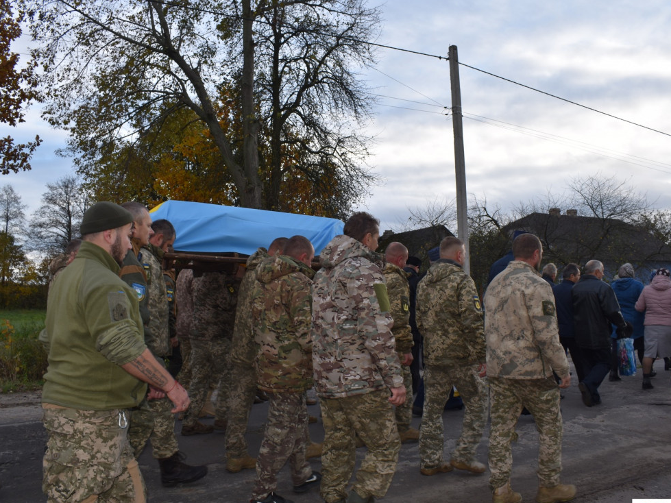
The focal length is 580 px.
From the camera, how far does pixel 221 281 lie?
6.70 meters

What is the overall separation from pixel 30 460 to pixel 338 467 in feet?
11.1

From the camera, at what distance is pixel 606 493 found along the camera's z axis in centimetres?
452

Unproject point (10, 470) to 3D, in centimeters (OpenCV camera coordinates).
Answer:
(-291, 196, 515)

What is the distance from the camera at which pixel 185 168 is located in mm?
25320

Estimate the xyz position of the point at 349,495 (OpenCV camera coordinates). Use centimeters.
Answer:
(9, 156, 369)

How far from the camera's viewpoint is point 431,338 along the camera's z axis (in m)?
5.19

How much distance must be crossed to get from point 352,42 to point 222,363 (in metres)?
14.0

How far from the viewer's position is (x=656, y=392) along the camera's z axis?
28.1 ft

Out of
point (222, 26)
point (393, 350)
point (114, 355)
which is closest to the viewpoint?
point (114, 355)

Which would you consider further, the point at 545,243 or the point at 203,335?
the point at 545,243

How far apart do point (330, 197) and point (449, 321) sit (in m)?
14.7

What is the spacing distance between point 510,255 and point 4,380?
774 cm

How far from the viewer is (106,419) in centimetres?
276

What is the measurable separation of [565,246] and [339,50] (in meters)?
14.7

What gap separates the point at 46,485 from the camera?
2701mm

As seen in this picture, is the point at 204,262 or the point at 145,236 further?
the point at 204,262

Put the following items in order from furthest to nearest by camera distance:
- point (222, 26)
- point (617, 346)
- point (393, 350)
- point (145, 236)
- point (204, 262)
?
point (222, 26) > point (617, 346) > point (204, 262) > point (145, 236) > point (393, 350)

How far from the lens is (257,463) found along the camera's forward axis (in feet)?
14.0

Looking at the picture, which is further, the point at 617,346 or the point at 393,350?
the point at 617,346

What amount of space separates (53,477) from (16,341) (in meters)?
8.90

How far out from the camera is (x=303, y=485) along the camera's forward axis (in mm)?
4693

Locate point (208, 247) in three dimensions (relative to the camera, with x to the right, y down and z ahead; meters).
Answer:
(-1.56, -0.05, 7.06)
